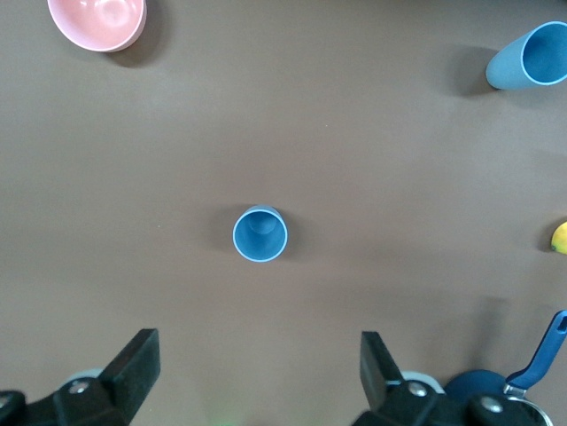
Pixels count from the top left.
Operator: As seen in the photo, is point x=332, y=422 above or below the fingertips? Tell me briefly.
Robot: In the photo, point x=332, y=422 is below the fingertips.
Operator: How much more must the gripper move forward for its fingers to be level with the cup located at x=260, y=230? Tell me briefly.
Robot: 44 cm along the approach axis.
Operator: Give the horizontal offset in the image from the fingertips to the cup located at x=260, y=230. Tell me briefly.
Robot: Maybe 3 cm to the left.
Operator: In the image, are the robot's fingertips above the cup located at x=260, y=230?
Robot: No.
